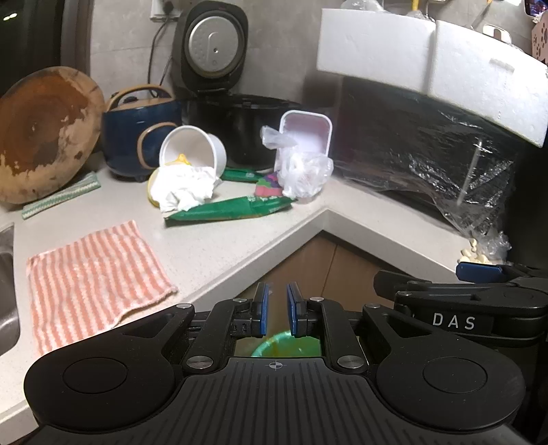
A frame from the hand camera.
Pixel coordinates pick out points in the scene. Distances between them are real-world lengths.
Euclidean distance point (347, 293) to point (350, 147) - 0.359 metres
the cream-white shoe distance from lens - not in view
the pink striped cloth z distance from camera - 0.273 metres
